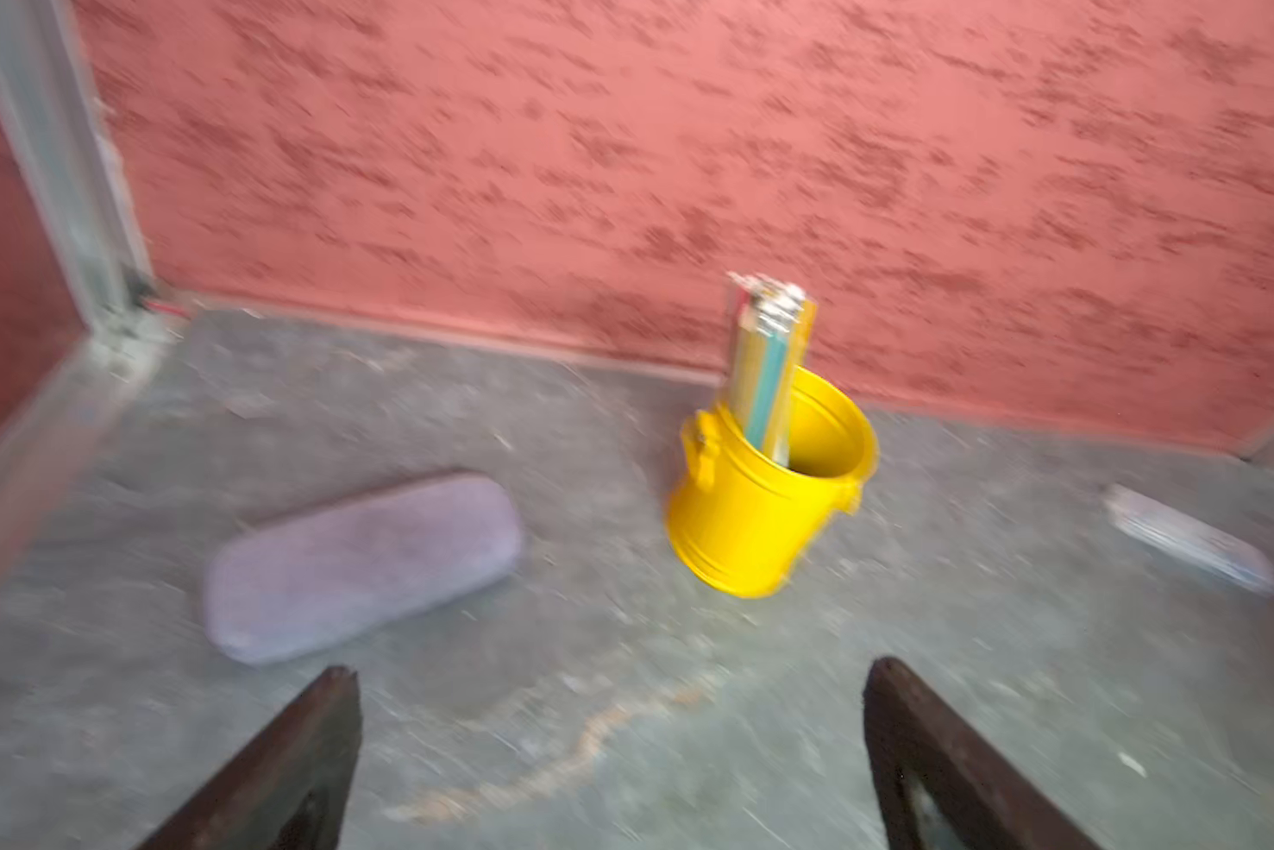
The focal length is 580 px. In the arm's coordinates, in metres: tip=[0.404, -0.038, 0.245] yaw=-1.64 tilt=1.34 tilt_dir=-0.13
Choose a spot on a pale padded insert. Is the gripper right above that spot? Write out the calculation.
Pale padded insert: pixel (334, 571)
Spot straight below the gripper: below the image
Gap right in the image ≈ -0.094 m
Gap up in the image ≈ 0.121 m
Image right, in the arm's axes = (cos(yaw), sin(yaw)) = (cos(-1.64), sin(-1.64)) = (-0.069, -0.998)
Image up, in the arm's axes = (-sin(yaw), cos(yaw)) = (0.998, -0.069)
Move = gap right × image right + gap up × image up = -0.094 × (-0.069, -0.998) + 0.121 × (0.998, -0.069) = (0.127, 0.085) m
Target = tip + move = (0.404, -0.038) + (0.127, 0.085) = (0.531, 0.047) m
Length of the move = √(0.127² + 0.085²) = 0.153 m
Lined up (within 0.02 m)? 0.153 ≥ 0.02, so no
